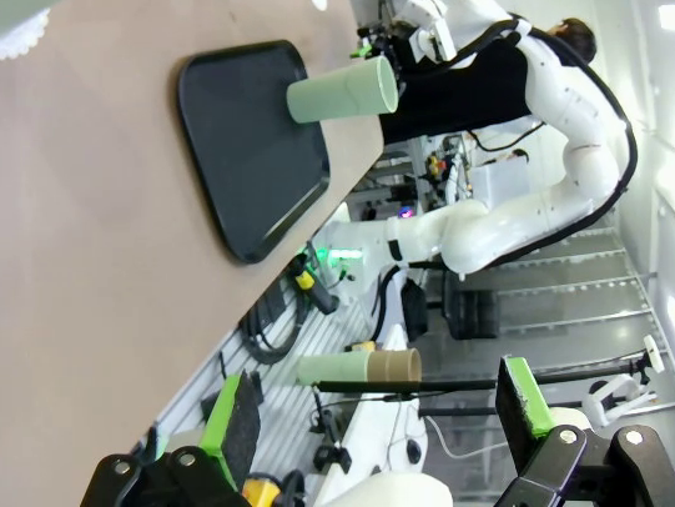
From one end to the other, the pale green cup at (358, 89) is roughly 17.2 cm.
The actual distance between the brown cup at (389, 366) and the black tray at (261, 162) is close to 46.8 cm.
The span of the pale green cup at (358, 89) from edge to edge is 7.2 cm.
